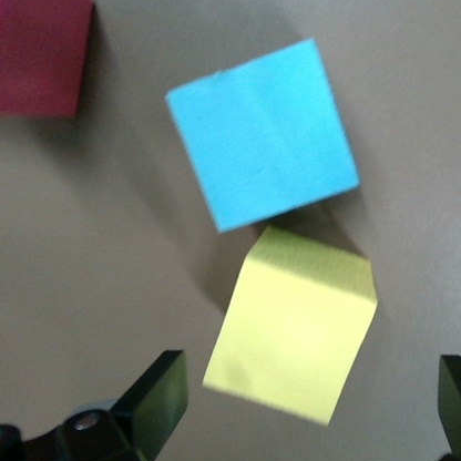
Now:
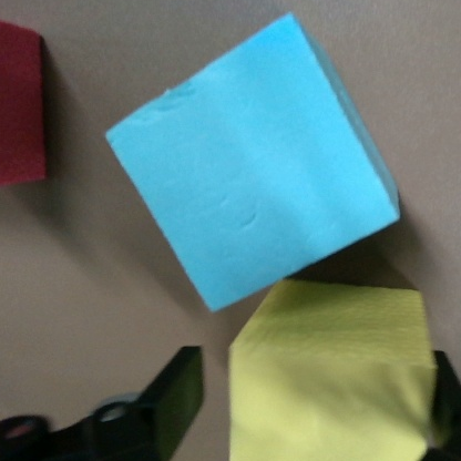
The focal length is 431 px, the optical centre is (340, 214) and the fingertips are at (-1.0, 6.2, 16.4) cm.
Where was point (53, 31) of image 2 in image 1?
[105, 0]
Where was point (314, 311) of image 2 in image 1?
[297, 251]
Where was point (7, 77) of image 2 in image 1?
[60, 29]
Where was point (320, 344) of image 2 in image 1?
[305, 271]
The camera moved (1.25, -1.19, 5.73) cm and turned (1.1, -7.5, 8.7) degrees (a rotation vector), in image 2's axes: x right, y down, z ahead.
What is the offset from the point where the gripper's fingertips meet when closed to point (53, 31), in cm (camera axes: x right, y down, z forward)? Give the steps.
Match in image 1: (105, 0)
Lens distortion: small
Without the rotation = (105, 0) rotated by (-1.1, 7.5, -8.7) degrees = (149, 54)
Disparity in x = 149 - 53 = 96 px
Pixels from centre = 149 - 340 = -191 px
Depth = (focal length × move right - pixels from centre × move ahead) / disparity = (431 × 1.25 - (-191) × 5.73) / 96 = (538.75 - (-1094.43)) / 96 = 1633.18 / 96 = 17.0 cm
Right of the camera ≈ -11.5 cm
Down from the camera ≈ -7.3 cm
From the fingertips = (right, down, depth) - fingertips = (-11.5, -7.3, 17.0) - (-1.0, 6.2, 16.4) = (-10.5, -13.5, 0.6) cm
Would closing now pinch that exact spot? no
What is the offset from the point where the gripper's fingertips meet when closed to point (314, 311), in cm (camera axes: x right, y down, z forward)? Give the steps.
Match in image 1: (297, 251)
Lens distortion: small
Without the rotation = (297, 251) rotated by (-1.1, 7.5, -8.7) degrees = (360, 261)
Disparity in y = 261 - 311 = -50 px
Pixels from centre = 261 - 214 = 47 px
Depth = (focal length × move down - pixels from centre × move ahead) / disparity = (431 × (-1.19) - 47 × 5.73) / (-50) = (-512.89 - 269.31) / (-50) = -782.2 / (-50) = 15.6 cm
Right of the camera = (x - centre x) × depth / focal length = (314 - 340) × 15.6 / 431 = -0.9 cm
Down from the camera = (y - centre y) × depth / focal length = (311 - 214) × 15.6 / 431 = 3.5 cm
From the fingertips = (right, down, depth) - fingertips = (-0.9, 3.5, 15.6) - (-1.0, 6.2, 16.4) = (0.1, -2.7, -0.8) cm
Would closing now pinch that exact spot? no
